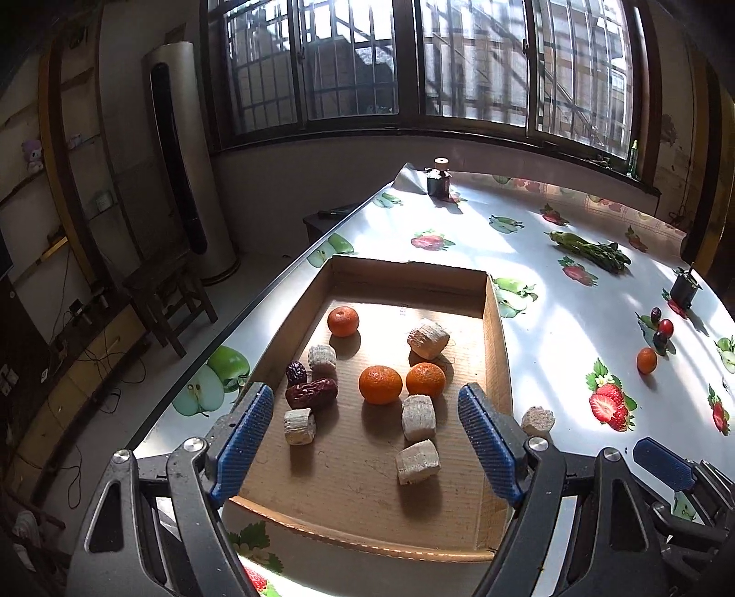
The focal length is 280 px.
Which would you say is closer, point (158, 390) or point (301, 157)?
point (158, 390)

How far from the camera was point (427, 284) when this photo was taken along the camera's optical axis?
34.0 centimetres

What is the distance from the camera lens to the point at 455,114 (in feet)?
3.67

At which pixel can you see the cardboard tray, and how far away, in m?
(497,349), 0.240 m

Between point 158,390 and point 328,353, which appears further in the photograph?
point 158,390

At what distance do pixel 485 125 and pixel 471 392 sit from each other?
1445mm

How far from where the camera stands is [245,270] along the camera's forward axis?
1863 mm

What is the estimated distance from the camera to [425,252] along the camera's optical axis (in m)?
0.43

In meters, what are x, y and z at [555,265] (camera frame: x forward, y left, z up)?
(0.389, -0.312, 0.072)

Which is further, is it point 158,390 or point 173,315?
point 173,315

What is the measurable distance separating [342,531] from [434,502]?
0.226ft

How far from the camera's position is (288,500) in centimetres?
16.9

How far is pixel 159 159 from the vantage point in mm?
1193

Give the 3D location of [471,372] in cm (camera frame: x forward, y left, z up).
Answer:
(25.2, -10.0, -6.0)

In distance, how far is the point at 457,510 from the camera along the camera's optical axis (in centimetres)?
15.6

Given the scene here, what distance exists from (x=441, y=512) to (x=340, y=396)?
0.431 ft

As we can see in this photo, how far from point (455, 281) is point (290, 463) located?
0.869 ft

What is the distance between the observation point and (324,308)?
0.33m
